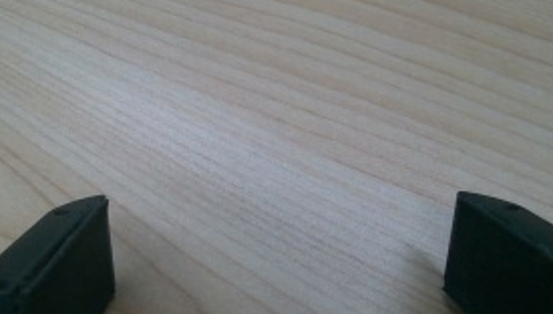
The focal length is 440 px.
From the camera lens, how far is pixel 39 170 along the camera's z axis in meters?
0.11

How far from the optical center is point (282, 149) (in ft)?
0.40

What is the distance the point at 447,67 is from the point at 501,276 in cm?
8.3

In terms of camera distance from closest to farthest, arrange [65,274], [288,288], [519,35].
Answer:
[65,274]
[288,288]
[519,35]

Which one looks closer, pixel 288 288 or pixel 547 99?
pixel 288 288

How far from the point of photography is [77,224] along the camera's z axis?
0.07 meters

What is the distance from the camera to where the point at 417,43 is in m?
0.15

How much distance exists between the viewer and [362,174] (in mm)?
119

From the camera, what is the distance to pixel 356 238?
10.9 cm

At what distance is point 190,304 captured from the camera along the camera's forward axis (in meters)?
0.10

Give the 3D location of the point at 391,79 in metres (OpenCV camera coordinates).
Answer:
(0.035, -0.023, 0.138)

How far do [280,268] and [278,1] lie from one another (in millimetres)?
95

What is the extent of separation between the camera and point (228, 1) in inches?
6.02

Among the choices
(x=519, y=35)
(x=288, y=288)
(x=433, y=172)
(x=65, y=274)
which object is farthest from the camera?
(x=519, y=35)

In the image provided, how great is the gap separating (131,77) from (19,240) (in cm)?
7.5

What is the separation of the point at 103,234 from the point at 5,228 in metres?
0.04

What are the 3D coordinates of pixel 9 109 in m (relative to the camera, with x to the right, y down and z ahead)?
(-0.078, -0.014, 0.122)

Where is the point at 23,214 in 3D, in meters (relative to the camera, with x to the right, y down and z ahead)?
(-0.064, 0.014, 0.105)

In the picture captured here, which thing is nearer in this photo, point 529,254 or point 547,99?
point 529,254

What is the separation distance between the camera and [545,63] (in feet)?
0.48

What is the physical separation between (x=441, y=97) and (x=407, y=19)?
3.4 centimetres

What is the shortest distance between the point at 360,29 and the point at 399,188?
0.196 feet

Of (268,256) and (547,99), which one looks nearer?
(268,256)
